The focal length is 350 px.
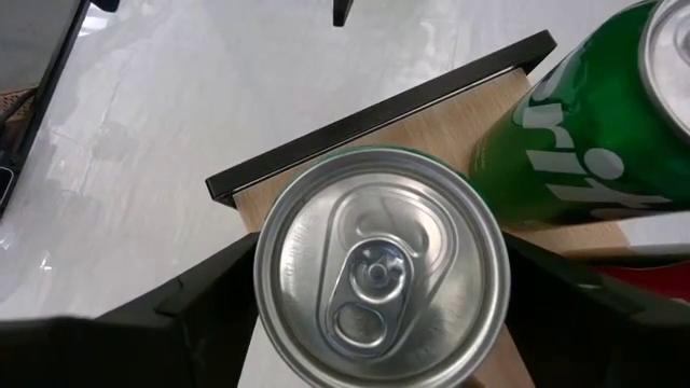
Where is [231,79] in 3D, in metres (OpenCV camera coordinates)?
(-0.121, -0.126, 0.385)

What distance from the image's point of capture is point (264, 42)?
0.394 meters

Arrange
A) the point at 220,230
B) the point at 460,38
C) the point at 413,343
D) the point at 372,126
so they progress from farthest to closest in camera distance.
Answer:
the point at 460,38 > the point at 220,230 > the point at 372,126 > the point at 413,343

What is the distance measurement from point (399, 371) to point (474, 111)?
0.585 ft

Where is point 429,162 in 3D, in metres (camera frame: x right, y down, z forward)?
(0.021, -0.008, 0.084)

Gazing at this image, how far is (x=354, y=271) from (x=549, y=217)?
0.113m

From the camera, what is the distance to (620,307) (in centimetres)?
6.1

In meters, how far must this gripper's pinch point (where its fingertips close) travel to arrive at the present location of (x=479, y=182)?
0.110

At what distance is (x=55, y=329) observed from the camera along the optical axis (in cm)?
3.7

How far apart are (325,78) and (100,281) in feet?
1.008

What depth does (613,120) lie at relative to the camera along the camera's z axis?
0.097 meters

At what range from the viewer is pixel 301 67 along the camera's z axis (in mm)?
387

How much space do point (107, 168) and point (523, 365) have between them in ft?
1.321

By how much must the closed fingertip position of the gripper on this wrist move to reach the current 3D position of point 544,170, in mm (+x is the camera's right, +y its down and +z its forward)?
(66, -27, 21)

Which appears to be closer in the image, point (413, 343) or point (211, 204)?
point (413, 343)

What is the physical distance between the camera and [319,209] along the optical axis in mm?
85

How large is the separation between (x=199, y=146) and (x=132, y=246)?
120mm

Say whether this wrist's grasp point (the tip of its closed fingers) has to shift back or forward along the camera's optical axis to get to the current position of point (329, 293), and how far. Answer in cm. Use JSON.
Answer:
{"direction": "back", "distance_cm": 2.8}

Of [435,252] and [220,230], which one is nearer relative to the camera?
[435,252]

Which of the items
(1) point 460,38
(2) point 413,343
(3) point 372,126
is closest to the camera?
(2) point 413,343

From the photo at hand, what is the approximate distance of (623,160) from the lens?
0.323ft

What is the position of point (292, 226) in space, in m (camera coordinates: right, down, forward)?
(-0.012, 0.008, 0.085)

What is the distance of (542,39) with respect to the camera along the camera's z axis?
0.614 ft

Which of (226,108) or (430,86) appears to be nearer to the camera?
(430,86)

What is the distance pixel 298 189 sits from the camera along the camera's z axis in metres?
0.086

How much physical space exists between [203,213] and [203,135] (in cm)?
8.5

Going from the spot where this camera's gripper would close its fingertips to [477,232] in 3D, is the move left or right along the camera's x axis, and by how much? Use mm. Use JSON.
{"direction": "right", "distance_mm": 21}
